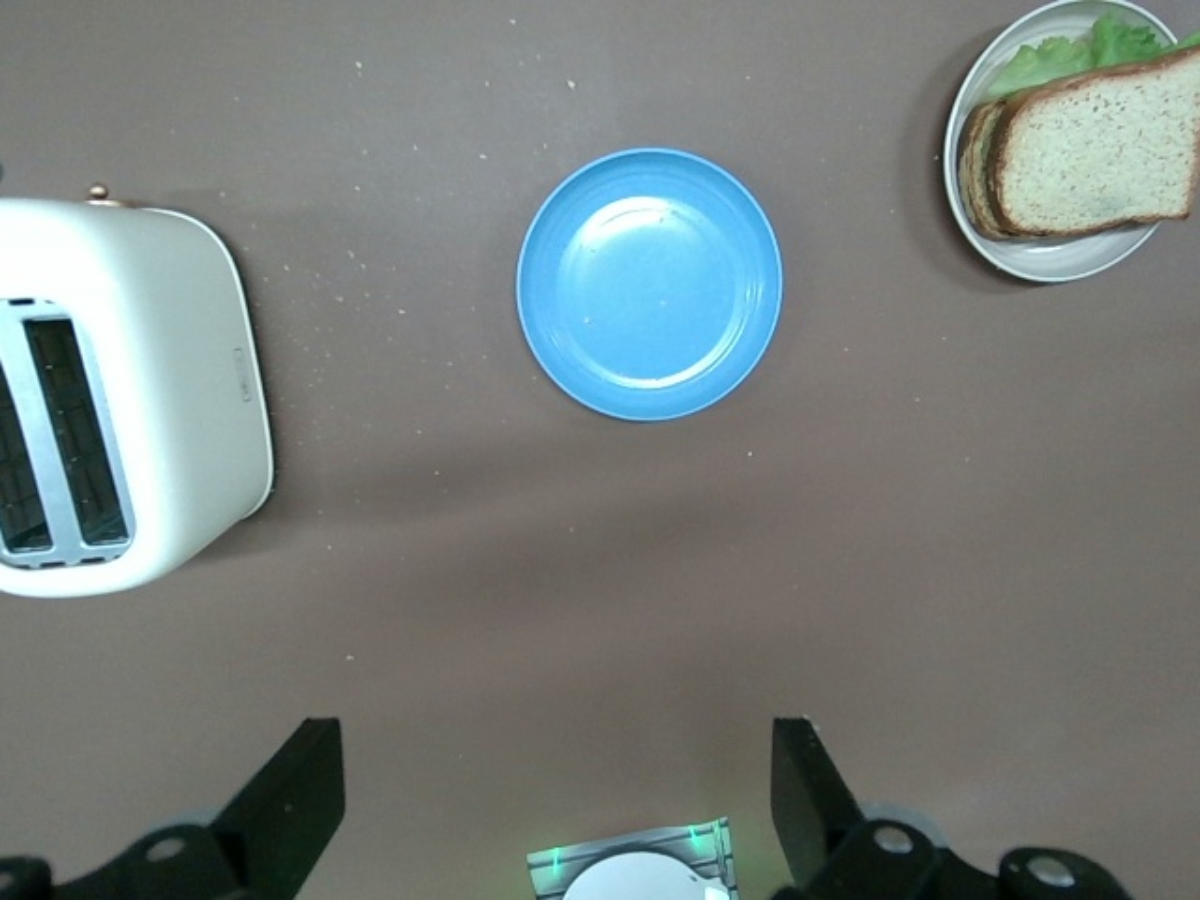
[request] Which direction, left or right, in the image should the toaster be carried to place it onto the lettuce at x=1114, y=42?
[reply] right
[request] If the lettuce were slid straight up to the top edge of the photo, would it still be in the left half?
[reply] no
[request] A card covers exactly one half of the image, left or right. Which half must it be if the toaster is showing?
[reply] right
